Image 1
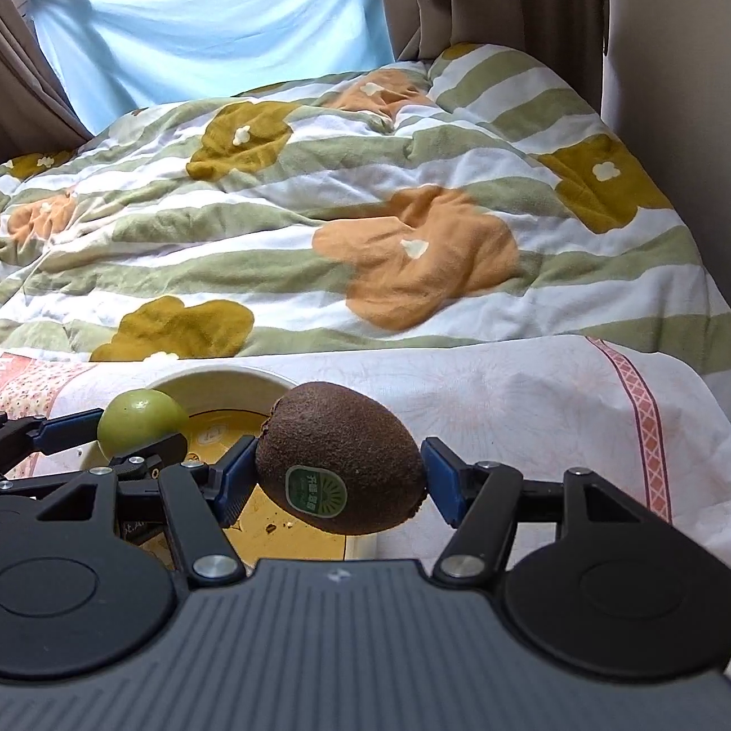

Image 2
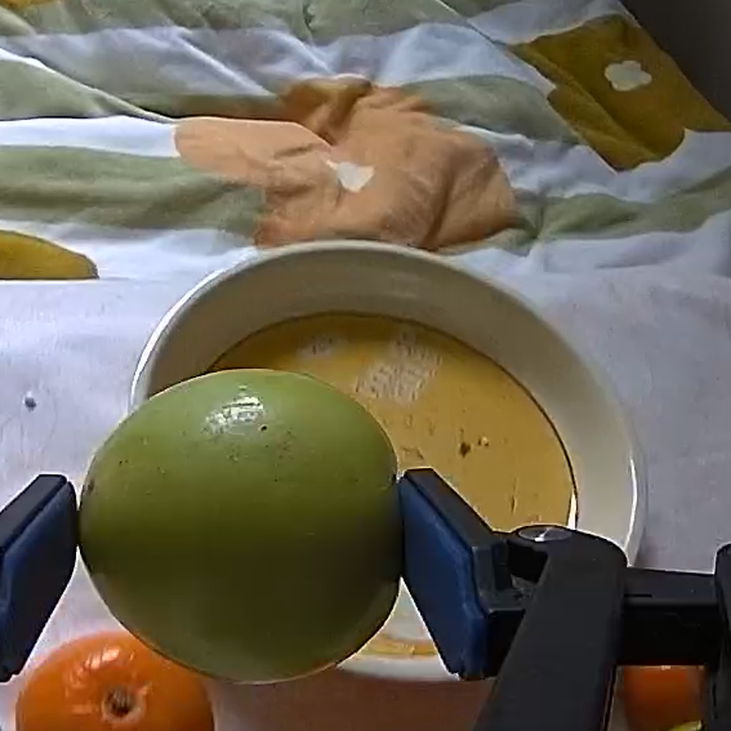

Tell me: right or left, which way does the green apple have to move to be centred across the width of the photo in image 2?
right
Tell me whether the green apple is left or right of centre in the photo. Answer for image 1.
left
